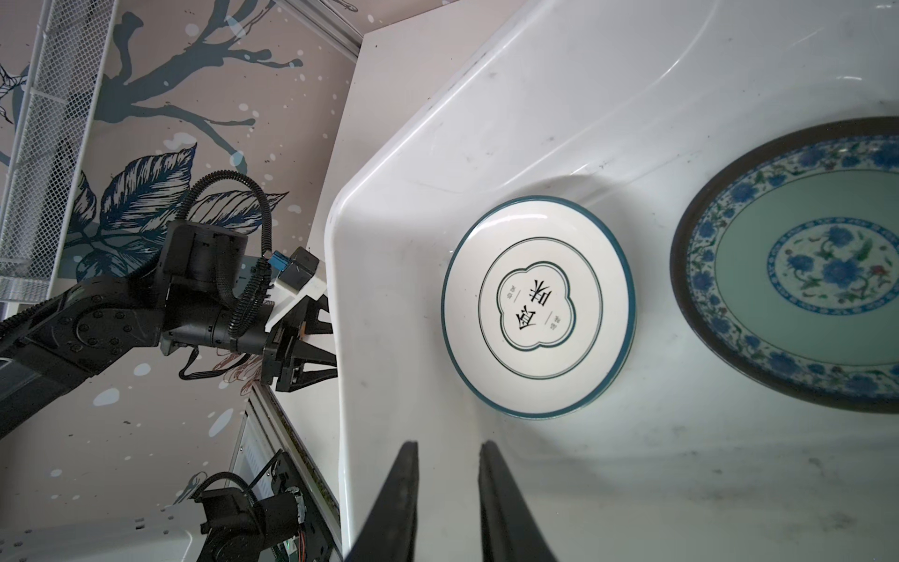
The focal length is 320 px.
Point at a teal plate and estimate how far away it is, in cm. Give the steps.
Pixel: (784, 250)
Edges: (784, 136), (784, 393)
Span in pixels = 393 − 136 = 257 px
True span ≈ 14.6 cm
Depth = focal length × true span / span in pixels = 320 × 14.6 / 257 = 18.2 cm
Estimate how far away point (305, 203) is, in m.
0.70
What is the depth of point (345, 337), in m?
0.27
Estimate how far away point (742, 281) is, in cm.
20.8
